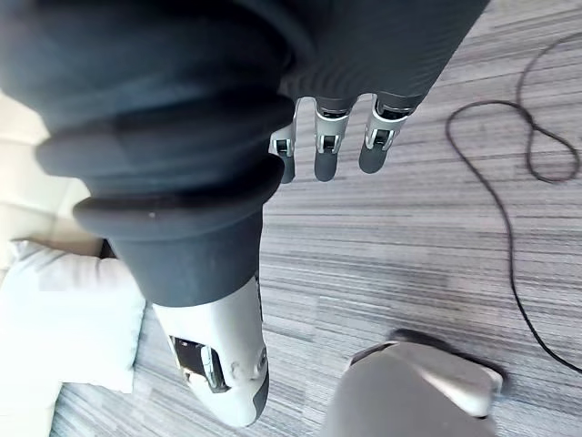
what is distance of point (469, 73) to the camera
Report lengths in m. 0.58 m
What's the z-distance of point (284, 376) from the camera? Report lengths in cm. 61 cm
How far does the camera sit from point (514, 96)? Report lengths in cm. 52 cm
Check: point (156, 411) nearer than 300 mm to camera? no
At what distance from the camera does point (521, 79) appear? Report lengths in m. 0.52 m
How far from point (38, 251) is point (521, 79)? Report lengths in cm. 127 cm
